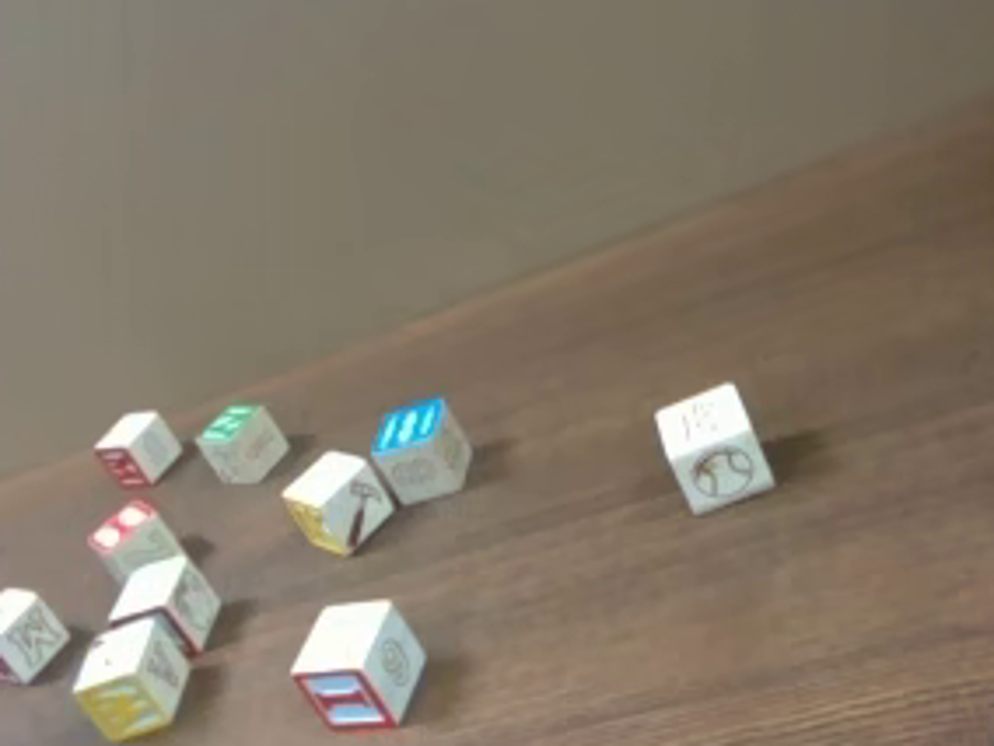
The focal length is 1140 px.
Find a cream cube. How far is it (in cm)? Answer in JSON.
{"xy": [358, 670], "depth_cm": 36.5}
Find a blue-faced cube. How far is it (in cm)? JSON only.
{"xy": [421, 450], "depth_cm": 47.4}
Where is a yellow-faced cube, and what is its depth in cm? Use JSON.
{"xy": [131, 677], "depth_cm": 42.3}
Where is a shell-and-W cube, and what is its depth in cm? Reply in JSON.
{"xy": [239, 443], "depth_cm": 56.9}
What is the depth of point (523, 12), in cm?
58.1
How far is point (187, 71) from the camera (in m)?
0.614
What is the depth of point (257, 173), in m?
0.636
